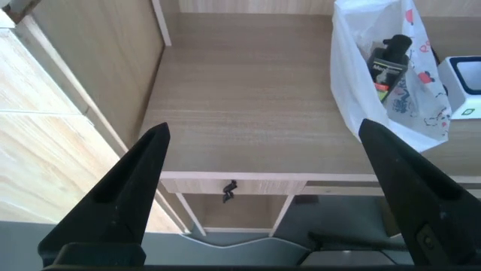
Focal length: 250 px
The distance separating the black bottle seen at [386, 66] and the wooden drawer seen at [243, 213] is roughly seventy-two centimetres.
